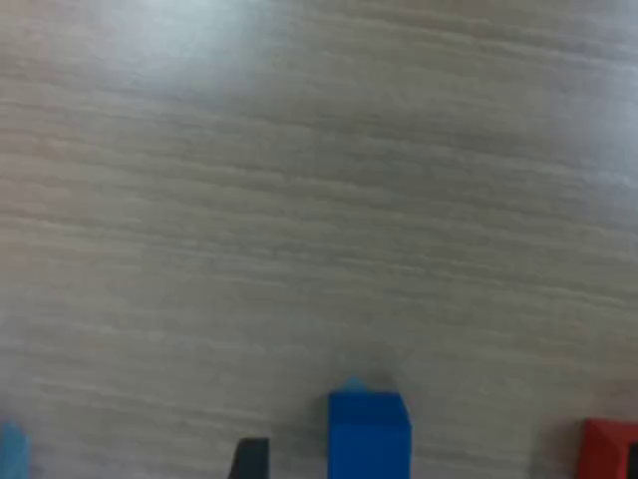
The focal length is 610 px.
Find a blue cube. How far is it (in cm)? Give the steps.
Position in the image: (369, 428)
Edge pixels: (329, 435), (411, 435)
Size in pixels = 411 − 329 = 82 px
Real size ≈ 2.5 cm
Depth = focal length × real size / size in pixels = 610 × 2.5 / 82 = 18.6 cm
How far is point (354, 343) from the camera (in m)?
0.21
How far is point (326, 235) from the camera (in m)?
0.21
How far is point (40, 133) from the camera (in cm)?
20.3
